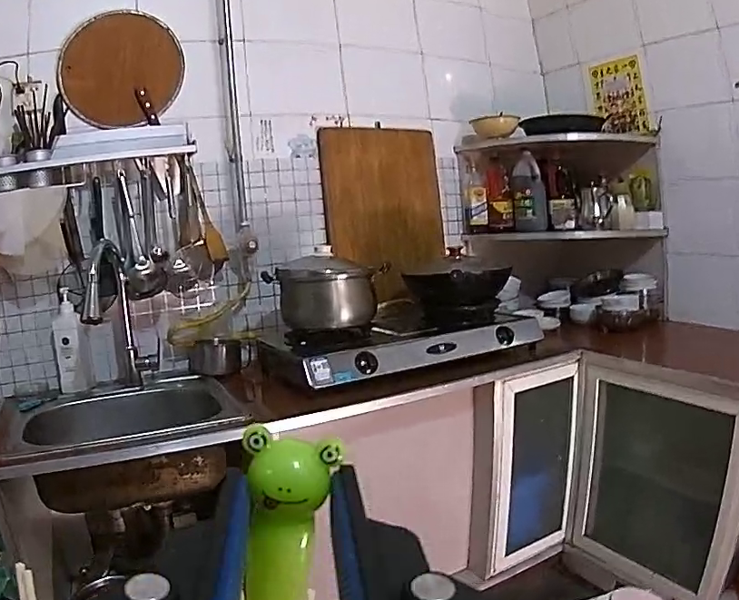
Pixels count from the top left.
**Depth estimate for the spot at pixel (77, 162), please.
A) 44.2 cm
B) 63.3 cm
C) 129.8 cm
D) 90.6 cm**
C

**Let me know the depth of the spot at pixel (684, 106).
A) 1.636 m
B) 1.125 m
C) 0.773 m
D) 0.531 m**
A

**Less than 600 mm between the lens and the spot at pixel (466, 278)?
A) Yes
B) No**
B

